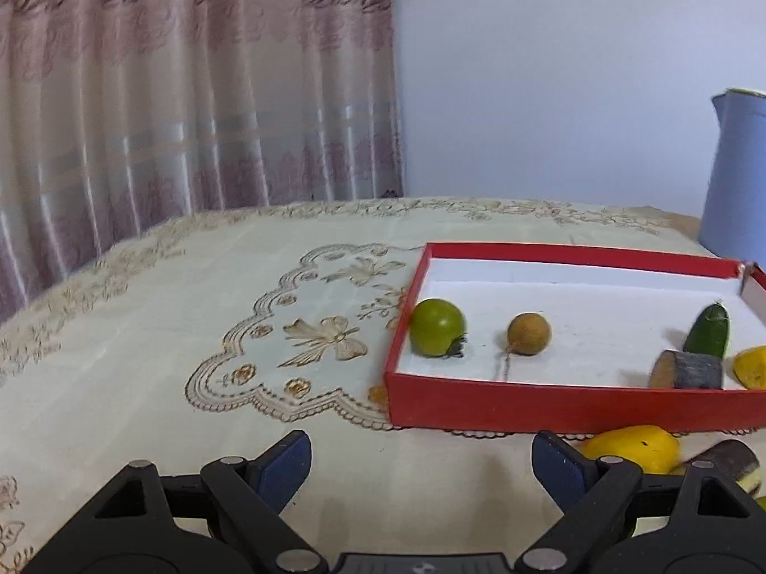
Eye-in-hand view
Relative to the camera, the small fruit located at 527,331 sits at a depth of 250mm.
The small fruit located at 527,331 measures 27mm across.
